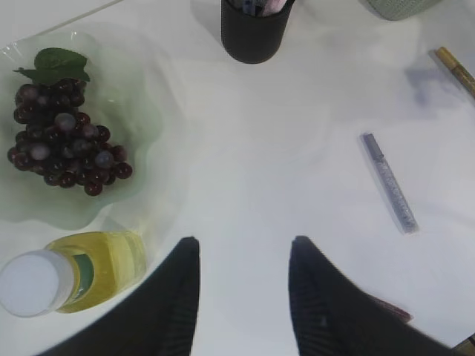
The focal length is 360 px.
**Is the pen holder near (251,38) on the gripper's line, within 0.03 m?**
no

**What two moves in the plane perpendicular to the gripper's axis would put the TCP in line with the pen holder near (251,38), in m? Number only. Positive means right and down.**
0.011, -0.058

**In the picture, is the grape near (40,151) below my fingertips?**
no

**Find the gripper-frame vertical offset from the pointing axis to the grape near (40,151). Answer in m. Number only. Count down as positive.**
0.045

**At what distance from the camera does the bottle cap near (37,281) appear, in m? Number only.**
0.225

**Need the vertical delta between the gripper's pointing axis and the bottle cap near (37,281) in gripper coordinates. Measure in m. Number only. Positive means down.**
0.074

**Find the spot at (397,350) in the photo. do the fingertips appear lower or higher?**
higher

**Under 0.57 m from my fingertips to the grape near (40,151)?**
yes

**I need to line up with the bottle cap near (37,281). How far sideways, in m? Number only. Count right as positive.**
-0.125

